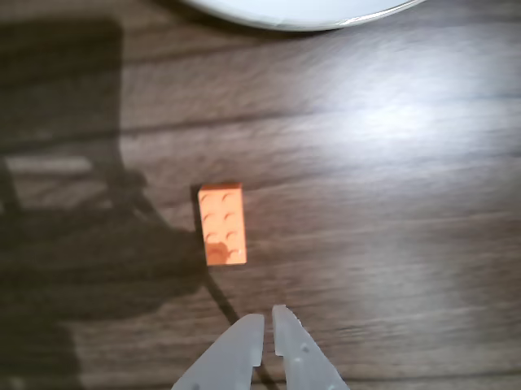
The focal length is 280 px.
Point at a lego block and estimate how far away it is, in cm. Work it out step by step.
Location: (220, 201)
Endpoints: (219, 185), (225, 264)
Apparent size = √((225 − 219)² + (264 − 185)²) = 79 px
Actual size ≈ 3.2 cm
Distance from the camera = focal length × actual size ÷ apparent size = 280 × 3.2 ÷ 79 = 11.3 cm
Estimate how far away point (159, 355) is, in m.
0.14
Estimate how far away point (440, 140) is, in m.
0.11
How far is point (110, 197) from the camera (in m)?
0.12
